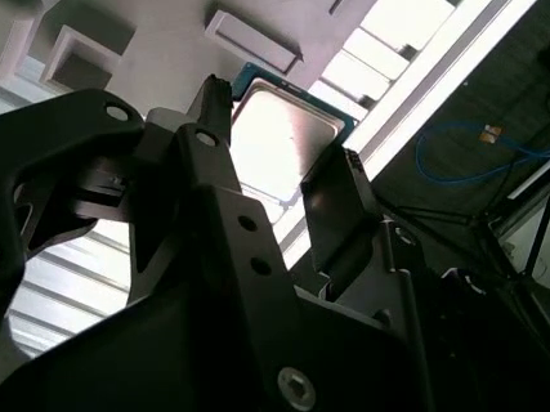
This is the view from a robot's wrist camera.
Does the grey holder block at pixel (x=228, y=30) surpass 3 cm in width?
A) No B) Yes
A
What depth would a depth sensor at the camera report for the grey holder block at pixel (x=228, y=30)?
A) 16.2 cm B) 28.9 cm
B
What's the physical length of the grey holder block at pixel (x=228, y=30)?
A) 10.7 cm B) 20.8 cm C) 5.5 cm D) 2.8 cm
C
